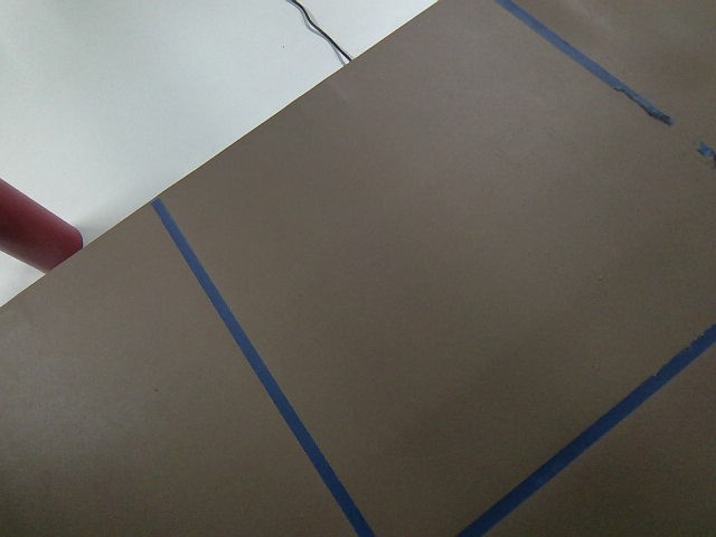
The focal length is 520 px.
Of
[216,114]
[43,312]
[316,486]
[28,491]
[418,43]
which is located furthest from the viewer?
[216,114]

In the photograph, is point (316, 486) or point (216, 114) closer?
point (316, 486)

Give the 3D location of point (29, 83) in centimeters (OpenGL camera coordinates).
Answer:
(-48.6, 27.8, -76.5)

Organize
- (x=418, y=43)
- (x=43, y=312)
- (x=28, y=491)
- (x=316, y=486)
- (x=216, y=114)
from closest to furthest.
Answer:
(x=316, y=486)
(x=28, y=491)
(x=43, y=312)
(x=418, y=43)
(x=216, y=114)

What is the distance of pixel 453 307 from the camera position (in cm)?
42.1

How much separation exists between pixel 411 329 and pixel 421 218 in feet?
0.33

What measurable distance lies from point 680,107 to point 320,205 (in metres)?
0.33

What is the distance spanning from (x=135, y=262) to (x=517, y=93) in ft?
1.28

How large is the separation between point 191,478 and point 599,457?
30.2cm

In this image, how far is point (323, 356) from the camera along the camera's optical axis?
42.4 centimetres

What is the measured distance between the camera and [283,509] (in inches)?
15.17

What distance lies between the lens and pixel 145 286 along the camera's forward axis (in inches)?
18.71

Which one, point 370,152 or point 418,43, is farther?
point 418,43

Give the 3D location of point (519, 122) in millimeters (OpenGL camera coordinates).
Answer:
(146, 136, -473)

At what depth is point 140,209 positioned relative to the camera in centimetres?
50.7

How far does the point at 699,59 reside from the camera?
46.5cm

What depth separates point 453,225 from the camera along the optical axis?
44.7 centimetres

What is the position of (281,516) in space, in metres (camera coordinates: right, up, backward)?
(-0.057, -0.181, -0.384)

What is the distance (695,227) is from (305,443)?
1.147 ft

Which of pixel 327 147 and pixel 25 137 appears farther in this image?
pixel 25 137

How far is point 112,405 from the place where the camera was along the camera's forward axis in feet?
1.44

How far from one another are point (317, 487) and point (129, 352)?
20.3 centimetres

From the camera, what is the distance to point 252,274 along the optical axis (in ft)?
1.52
